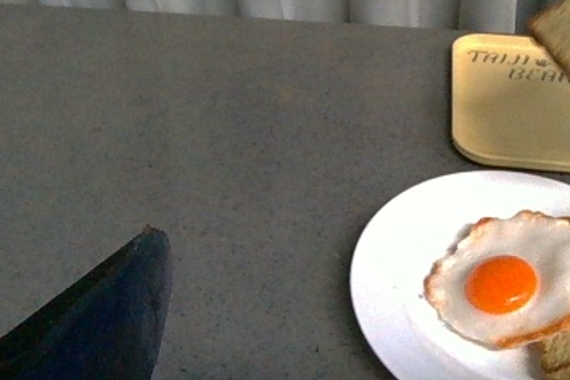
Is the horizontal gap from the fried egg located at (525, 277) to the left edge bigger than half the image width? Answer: Yes.
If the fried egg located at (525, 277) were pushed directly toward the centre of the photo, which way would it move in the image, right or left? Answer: Left.
